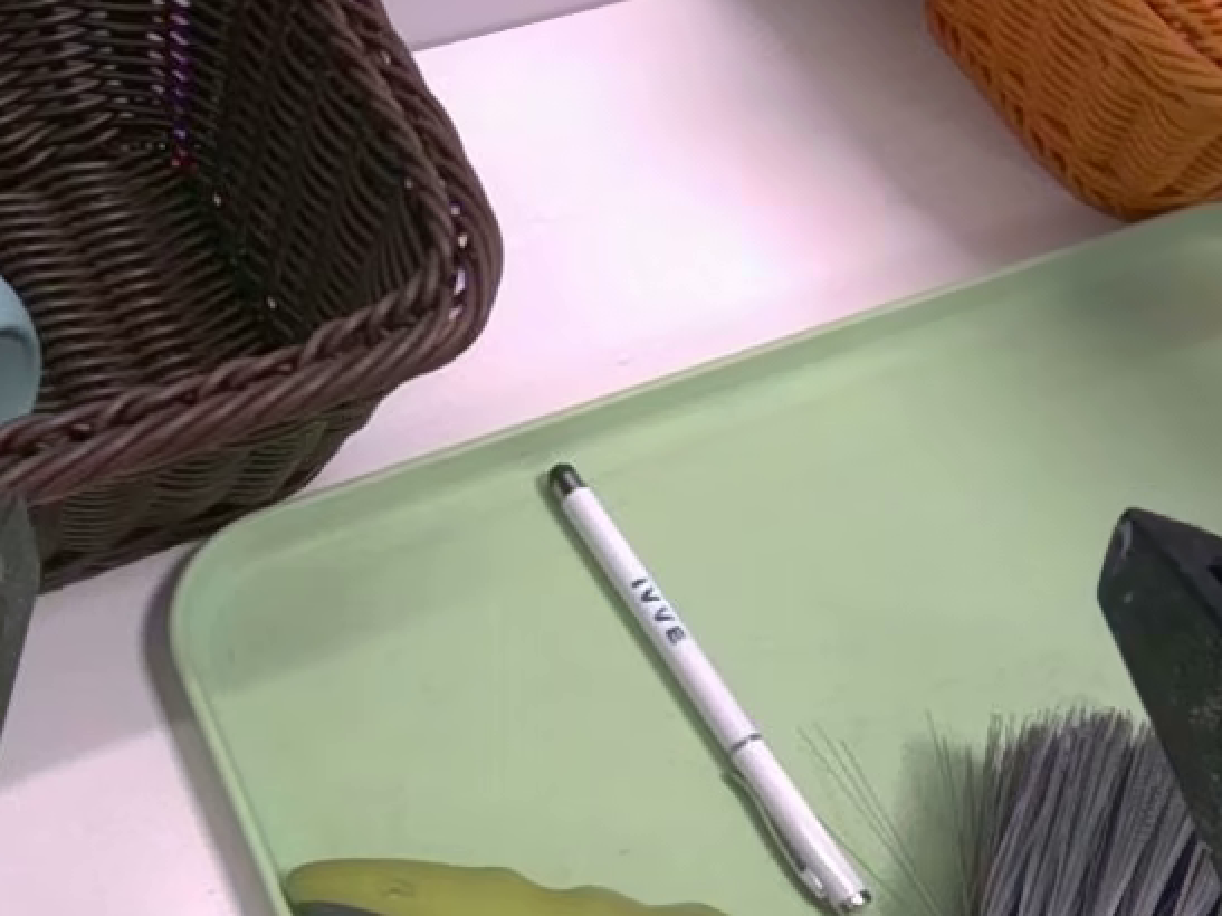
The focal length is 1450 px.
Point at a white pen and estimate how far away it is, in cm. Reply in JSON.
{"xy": [807, 845], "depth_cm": 33.8}
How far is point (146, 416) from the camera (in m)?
0.281
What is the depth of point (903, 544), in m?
0.393
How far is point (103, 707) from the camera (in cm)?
35.6
